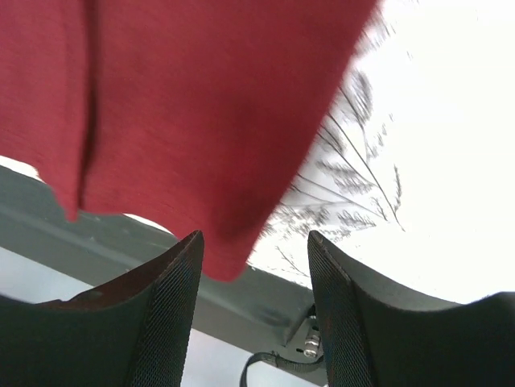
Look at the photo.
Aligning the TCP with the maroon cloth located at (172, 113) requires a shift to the left.
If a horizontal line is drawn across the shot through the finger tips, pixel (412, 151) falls above it.
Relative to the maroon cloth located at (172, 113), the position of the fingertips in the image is lower.
